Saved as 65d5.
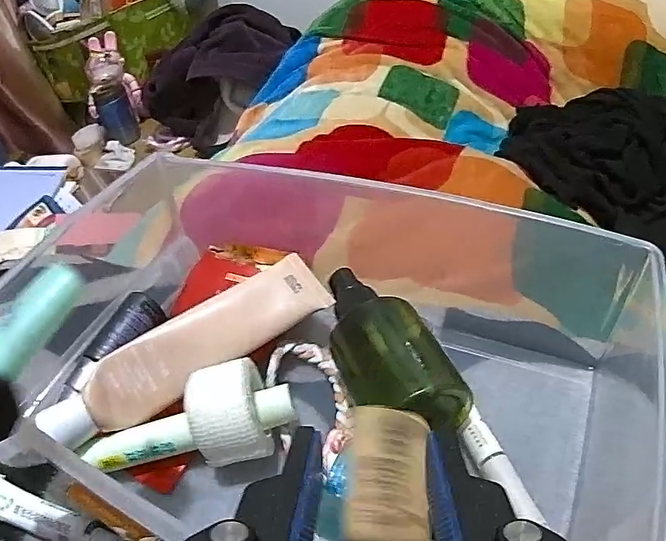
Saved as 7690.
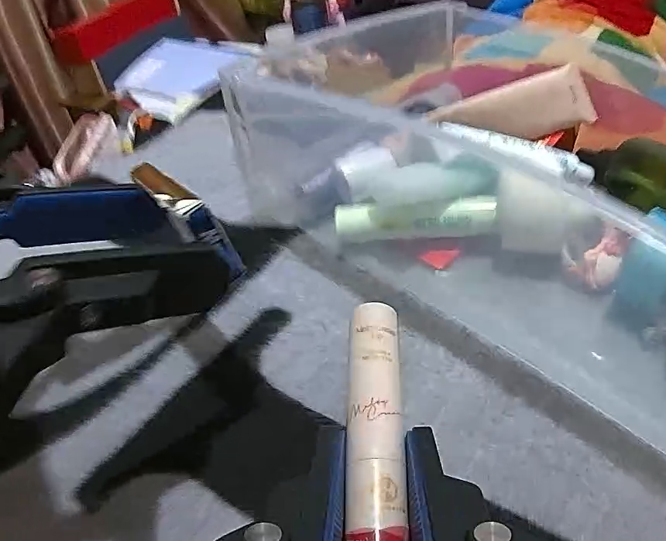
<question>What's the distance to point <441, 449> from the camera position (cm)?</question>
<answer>13.4 cm.</answer>
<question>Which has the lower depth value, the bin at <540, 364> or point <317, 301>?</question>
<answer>The bin at <540, 364>.</answer>
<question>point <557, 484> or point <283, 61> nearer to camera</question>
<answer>Point <557, 484>.</answer>
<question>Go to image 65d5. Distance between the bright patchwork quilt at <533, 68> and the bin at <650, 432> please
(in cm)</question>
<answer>67.2 cm.</answer>
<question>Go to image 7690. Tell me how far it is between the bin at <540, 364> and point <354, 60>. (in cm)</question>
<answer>16.9 cm.</answer>
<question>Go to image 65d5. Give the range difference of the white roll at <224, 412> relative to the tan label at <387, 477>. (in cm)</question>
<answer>5.4 cm.</answer>
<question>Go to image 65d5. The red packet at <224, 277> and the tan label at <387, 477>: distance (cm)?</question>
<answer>15.1 cm.</answer>
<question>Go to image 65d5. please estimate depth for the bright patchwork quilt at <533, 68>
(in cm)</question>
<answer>63.5 cm.</answer>
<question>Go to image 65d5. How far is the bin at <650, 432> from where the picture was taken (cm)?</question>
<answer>10.6 cm.</answer>
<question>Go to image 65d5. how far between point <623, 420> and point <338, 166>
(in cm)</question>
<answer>36.0 cm.</answer>
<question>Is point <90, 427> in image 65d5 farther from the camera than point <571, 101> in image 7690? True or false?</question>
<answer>False.</answer>
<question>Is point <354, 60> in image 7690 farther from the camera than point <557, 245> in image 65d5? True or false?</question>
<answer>True.</answer>
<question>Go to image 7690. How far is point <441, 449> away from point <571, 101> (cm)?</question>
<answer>18.5 cm.</answer>
